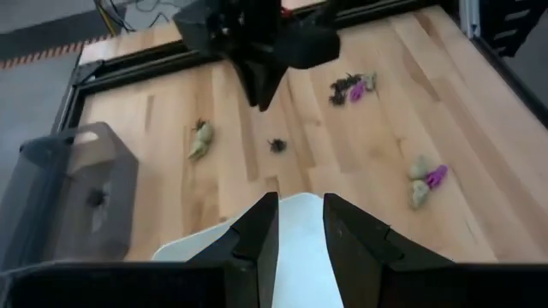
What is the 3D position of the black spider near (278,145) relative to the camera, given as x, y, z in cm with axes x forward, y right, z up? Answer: 42.1, 0.3, 1.7
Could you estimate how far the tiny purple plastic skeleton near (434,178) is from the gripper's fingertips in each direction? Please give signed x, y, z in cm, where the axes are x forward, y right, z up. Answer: 23.8, 18.9, -0.8
